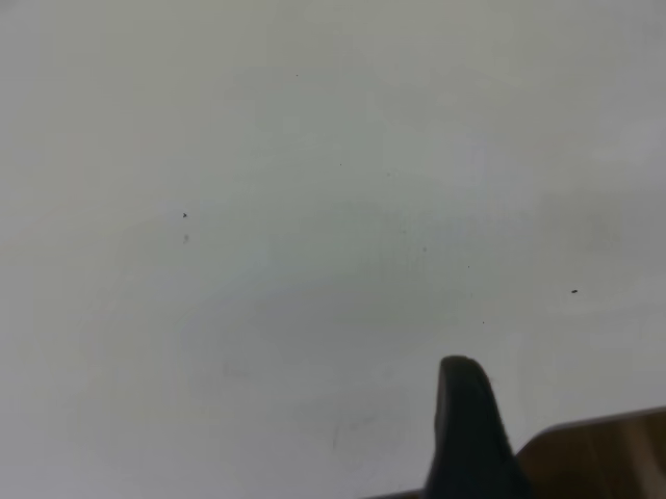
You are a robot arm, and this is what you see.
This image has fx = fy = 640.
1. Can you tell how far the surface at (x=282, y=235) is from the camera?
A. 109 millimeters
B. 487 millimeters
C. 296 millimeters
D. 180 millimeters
B
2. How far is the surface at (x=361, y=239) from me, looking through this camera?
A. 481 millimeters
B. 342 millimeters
A
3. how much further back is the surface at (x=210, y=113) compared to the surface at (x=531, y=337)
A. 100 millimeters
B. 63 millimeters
A
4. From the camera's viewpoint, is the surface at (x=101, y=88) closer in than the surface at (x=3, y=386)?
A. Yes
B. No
B
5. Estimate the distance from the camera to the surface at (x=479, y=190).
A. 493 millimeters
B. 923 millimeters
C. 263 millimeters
A
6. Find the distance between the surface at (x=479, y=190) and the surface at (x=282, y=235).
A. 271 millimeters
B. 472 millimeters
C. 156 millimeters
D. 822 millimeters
C
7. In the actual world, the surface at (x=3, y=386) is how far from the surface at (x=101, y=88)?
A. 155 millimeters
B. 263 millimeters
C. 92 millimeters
B
